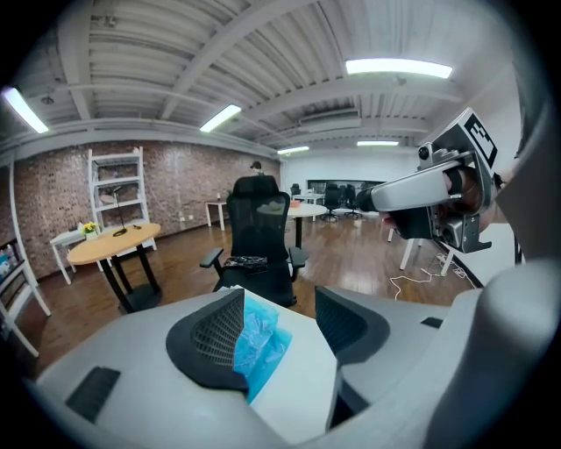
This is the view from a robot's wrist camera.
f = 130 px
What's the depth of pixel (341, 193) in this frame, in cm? 424.7 centimeters
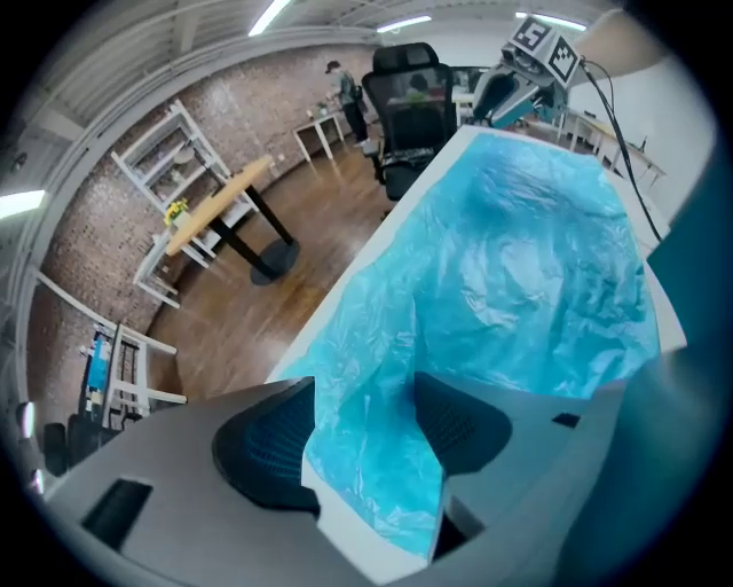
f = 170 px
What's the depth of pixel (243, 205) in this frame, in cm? 228.8 centimeters
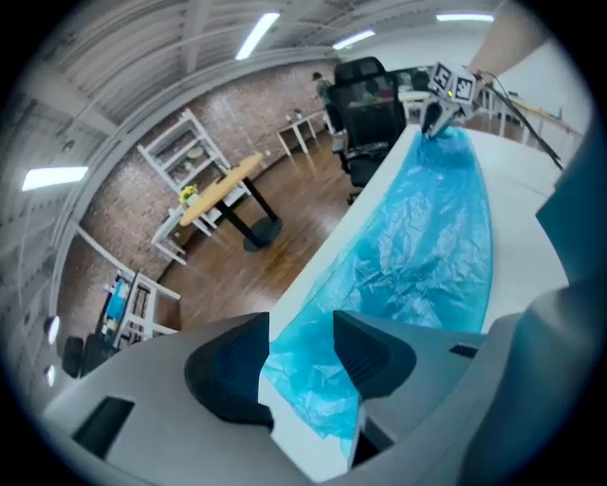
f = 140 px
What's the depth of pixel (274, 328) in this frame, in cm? 15.8 centimeters
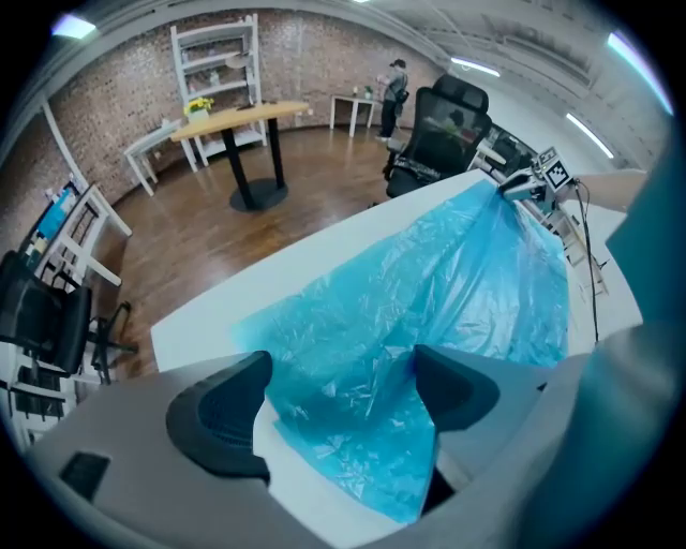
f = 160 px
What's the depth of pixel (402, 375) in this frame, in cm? 10.3 centimeters
